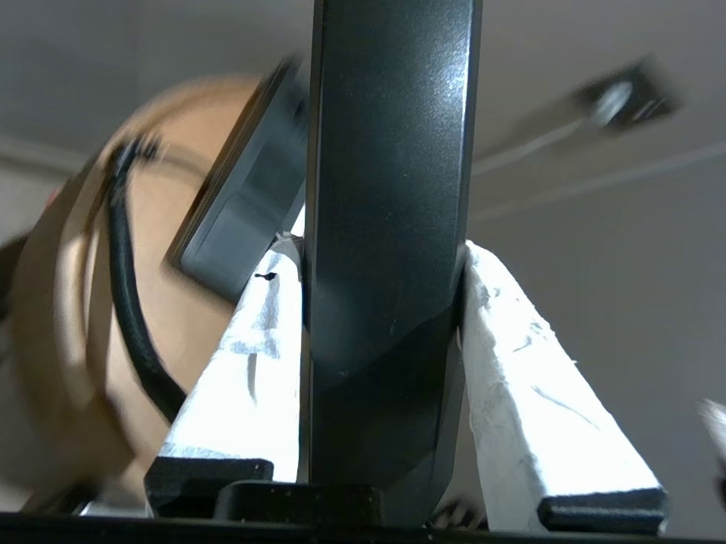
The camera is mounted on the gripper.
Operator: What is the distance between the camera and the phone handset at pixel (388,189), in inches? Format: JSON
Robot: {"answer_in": 4}
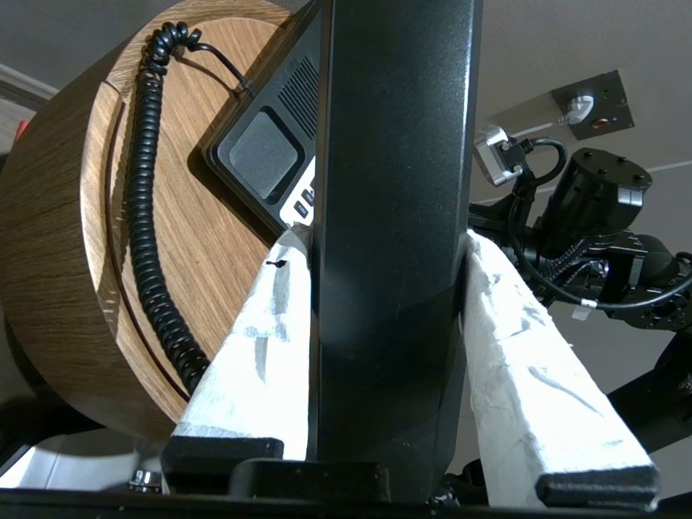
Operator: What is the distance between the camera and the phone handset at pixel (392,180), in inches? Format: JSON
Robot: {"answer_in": 4}
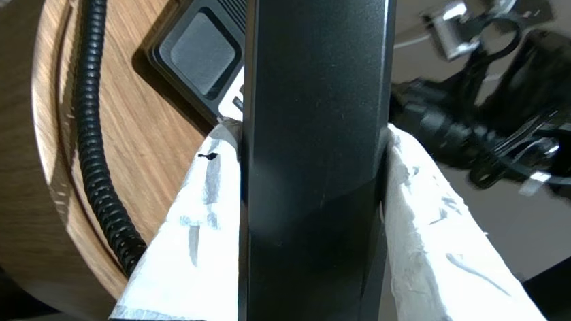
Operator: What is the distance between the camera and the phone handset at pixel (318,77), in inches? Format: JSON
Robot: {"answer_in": 5}
